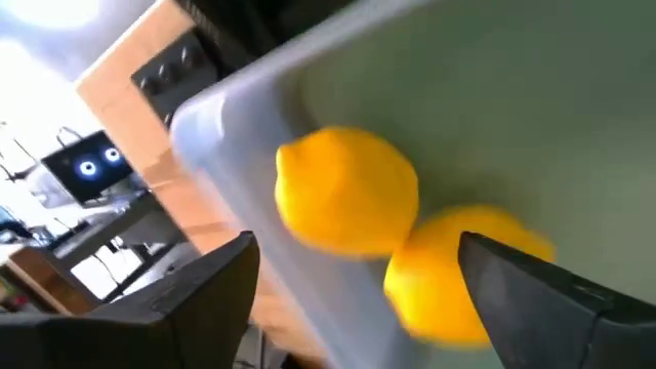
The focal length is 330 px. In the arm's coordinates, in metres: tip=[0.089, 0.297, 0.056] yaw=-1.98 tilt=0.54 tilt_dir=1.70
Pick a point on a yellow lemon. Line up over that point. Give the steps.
Yellow lemon: pixel (346, 193)
Going straight down, the gripper lands at: (385, 206)
Offset right in the picture ≈ -0.014 m
Offset up in the picture ≈ 0.006 m
Picture right, in the arm's axes = (cos(yaw), sin(yaw)) = (cos(-1.98), sin(-1.98)) = (-0.398, -0.917)
Picture up, in the arm's axes = (-sin(yaw), cos(yaw)) = (0.917, -0.398)
Move = offset right * picture right + offset up * picture up = -0.014 * (-0.398, -0.917) + 0.006 * (0.917, -0.398) = (0.011, 0.010) m
Target = tip + move = (0.089, 0.297) + (0.011, 0.010) = (0.100, 0.307) m
Distance to move = sqrt(0.011^2 + 0.010^2) = 0.015 m
Already lined up (within 0.02 m)? 0.015 < 0.02, so yes
